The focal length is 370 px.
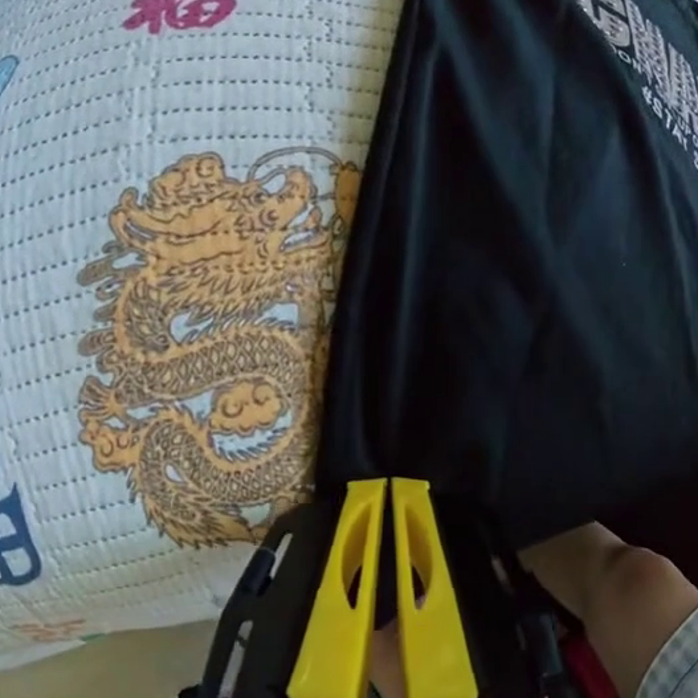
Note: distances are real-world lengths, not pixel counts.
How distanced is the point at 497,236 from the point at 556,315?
0.190 feet

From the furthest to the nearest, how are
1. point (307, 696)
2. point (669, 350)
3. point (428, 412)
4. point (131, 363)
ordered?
point (669, 350) → point (428, 412) → point (131, 363) → point (307, 696)

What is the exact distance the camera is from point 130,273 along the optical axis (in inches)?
5.09

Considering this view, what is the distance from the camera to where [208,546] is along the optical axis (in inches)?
5.41

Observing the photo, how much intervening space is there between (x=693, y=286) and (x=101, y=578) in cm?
45.0

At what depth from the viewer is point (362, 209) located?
0.155 metres

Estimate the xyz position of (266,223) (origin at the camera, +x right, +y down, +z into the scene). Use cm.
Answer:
(-3.2, -5.1, 14.7)

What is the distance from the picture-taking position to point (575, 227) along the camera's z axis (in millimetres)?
194

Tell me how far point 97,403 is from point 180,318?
4.5 cm

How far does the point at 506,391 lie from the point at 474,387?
2.2cm

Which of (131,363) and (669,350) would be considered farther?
(669,350)

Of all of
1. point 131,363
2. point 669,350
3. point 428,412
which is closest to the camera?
point 131,363

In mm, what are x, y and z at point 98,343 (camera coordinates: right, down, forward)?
(-93, -8, 126)

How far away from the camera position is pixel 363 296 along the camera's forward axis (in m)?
0.157

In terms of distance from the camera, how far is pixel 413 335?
0.165 metres

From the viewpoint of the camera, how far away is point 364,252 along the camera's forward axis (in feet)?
0.508

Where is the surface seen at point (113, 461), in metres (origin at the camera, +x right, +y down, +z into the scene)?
(-0.093, 0.036, 0.125)

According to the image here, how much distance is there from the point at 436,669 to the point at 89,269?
163mm

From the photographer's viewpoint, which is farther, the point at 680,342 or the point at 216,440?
the point at 680,342

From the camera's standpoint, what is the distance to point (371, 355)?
0.521 ft

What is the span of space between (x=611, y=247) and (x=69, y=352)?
0.288 m

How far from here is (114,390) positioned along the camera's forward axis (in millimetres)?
127

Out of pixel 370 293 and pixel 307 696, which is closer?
pixel 307 696
